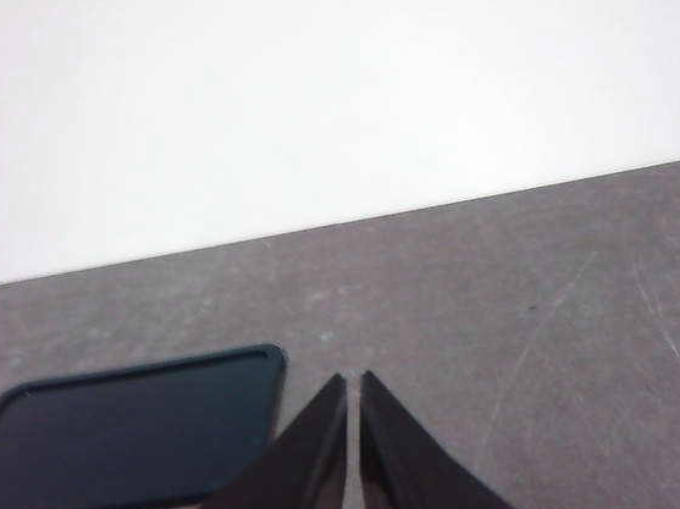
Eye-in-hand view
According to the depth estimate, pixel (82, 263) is 77.5 cm from the camera.
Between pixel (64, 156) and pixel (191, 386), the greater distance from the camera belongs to pixel (64, 156).
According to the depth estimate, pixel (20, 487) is 39.7 cm from the camera.
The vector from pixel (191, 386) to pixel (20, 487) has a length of 13.7 cm.
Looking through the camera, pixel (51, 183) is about 72.6 cm away.
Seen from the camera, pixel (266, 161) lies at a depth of 71.6 cm.
